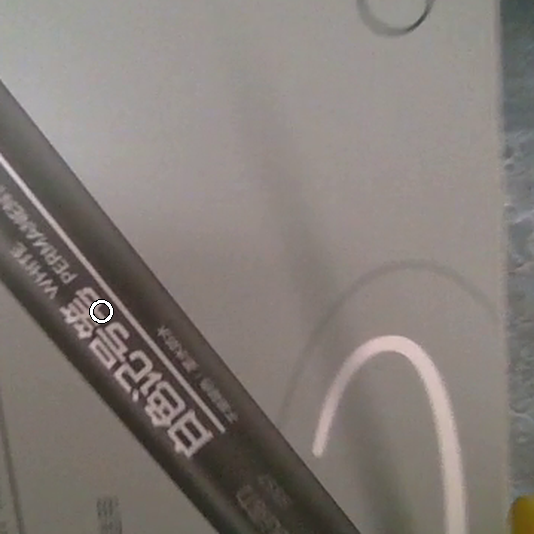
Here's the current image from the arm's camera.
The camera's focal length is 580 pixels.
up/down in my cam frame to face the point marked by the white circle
Up

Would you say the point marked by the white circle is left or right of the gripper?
Left

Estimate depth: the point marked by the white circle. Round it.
7 cm

